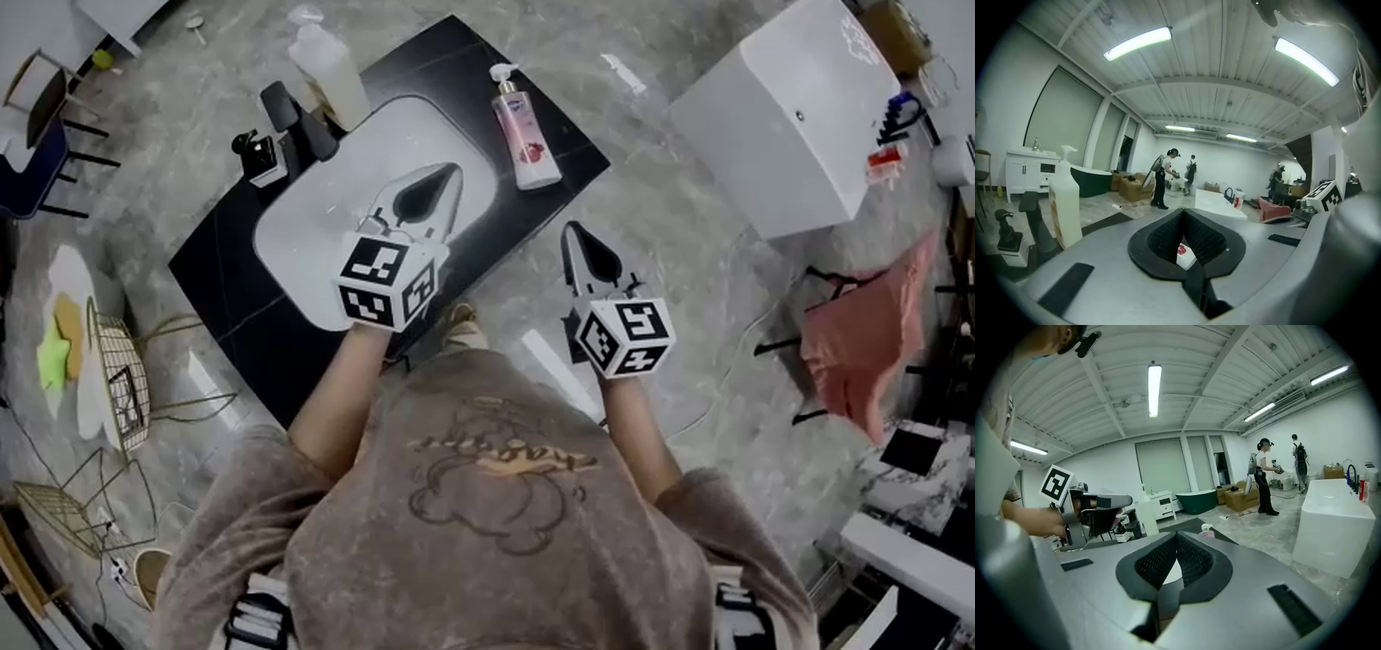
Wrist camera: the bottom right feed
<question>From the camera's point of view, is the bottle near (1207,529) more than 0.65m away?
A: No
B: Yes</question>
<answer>A: No</answer>
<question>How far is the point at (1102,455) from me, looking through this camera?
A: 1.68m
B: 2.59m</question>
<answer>B: 2.59m</answer>
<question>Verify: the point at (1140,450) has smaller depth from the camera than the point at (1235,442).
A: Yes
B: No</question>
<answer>A: Yes</answer>
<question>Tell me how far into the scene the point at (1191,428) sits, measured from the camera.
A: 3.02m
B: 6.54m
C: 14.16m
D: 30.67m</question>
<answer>A: 3.02m</answer>
